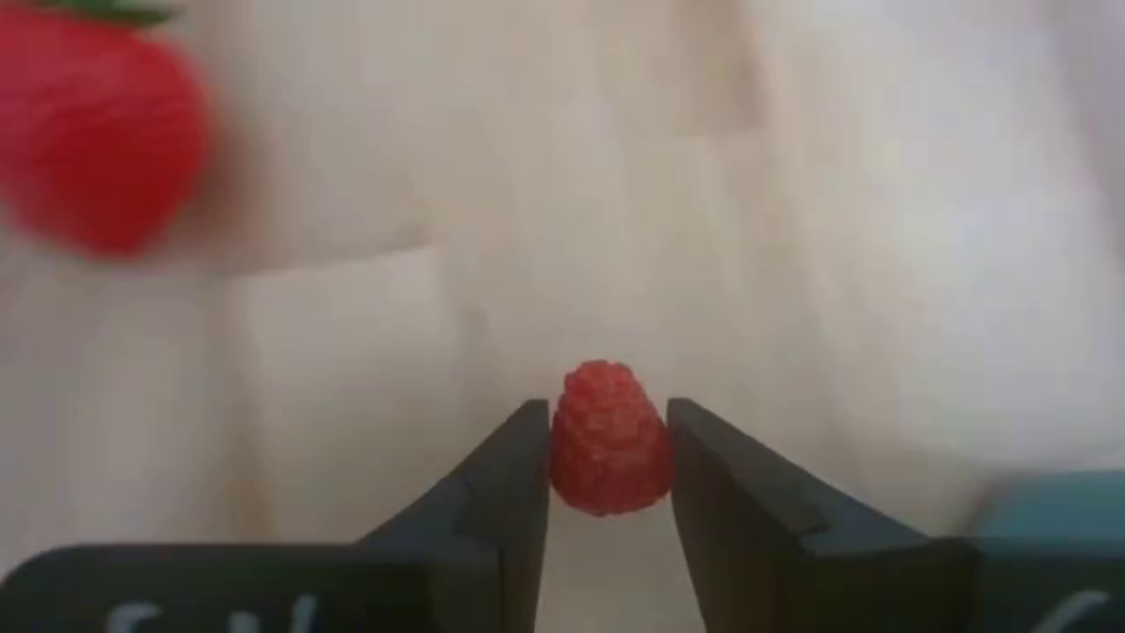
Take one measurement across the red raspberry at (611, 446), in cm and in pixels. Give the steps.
True size: about 2.7 cm
Opposite edges: (611, 361), (611, 516)
Size in the image = 516 - 361 = 155 px
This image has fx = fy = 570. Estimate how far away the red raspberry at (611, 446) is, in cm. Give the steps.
Distance = focal length * true size / size in the image = 570 * 2.7 / 155 = 9.9 cm
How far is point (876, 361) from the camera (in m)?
0.153
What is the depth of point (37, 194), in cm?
9.3
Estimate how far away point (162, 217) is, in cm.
10.6
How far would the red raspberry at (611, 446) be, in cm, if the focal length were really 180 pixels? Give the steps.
Distance = focal length * true size / size in the image = 180 * 2.7 / 155 = 3.1 cm
